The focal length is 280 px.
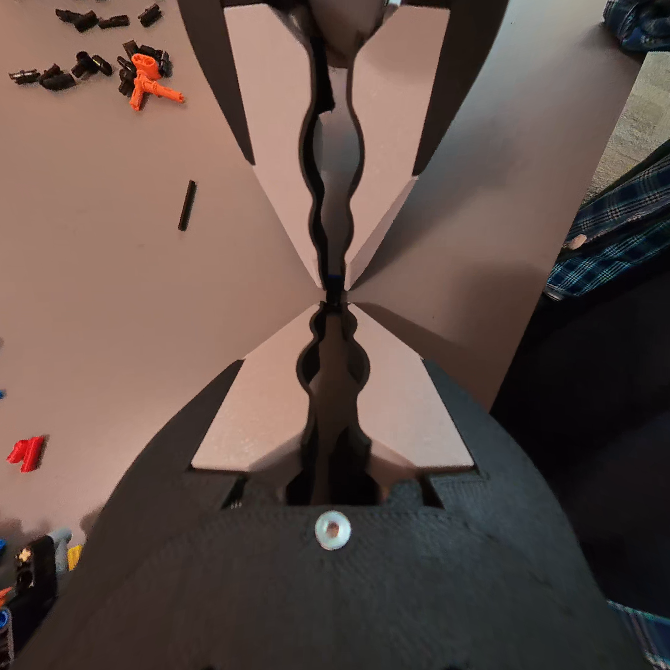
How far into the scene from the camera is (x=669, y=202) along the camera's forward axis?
0.582 feet

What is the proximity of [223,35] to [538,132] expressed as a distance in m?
0.194

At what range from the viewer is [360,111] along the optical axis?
0.091 meters

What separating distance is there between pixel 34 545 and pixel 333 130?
0.822 feet

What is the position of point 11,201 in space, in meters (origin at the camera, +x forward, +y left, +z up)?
(0.164, 0.189, 0.078)

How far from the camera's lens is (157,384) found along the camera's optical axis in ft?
0.474

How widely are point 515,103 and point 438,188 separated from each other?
0.280 feet

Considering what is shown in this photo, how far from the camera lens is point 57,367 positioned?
0.476 ft

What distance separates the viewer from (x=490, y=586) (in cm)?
4.3

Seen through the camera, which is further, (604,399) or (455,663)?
(604,399)

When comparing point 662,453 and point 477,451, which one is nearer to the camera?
point 477,451

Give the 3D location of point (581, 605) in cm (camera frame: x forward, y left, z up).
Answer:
(4.4, -3.9, -4.2)

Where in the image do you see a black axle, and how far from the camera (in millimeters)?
(186, 205), 163 millimeters

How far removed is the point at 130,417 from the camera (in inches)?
5.54

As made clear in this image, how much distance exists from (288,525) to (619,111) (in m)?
0.297

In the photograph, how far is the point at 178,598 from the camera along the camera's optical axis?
42 mm

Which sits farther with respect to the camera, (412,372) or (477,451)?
(412,372)

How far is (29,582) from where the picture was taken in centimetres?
10.7
